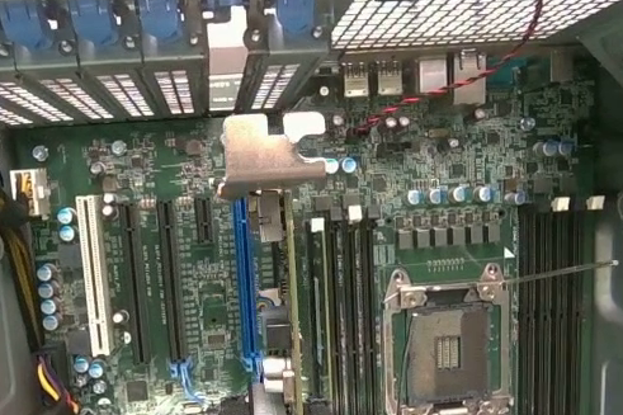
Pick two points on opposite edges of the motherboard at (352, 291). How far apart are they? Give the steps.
Physical span: about 31.6 cm
Endpoints: (41, 298), (589, 286)
Span in the image = sqrt((589 - 41)^2 + (298 - 286)^2) = 548 px
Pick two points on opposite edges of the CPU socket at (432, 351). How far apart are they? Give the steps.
Physical span: about 7.5 cm
Endpoints: (384, 353), (507, 348)
Span in the image = sqrt((507 - 384)^2 + (353 - 348)^2) = 123 px
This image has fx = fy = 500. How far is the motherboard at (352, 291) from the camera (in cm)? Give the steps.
Depth = focal length * physical span / span in the image = 500 * 31.6 / 548 = 28.8 cm
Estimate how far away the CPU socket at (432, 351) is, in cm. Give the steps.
Depth = focal length * physical span / span in the image = 500 * 7.5 / 123 = 30.5 cm
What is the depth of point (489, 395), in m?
0.296
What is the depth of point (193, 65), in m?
0.171
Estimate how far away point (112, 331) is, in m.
0.274
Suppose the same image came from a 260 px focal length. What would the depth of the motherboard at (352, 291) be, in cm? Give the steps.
Depth = focal length * physical span / span in the image = 260 * 31.6 / 548 = 15.0 cm
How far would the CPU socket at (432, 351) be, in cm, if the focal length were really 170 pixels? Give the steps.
Depth = focal length * physical span / span in the image = 170 * 7.5 / 123 = 10.4 cm
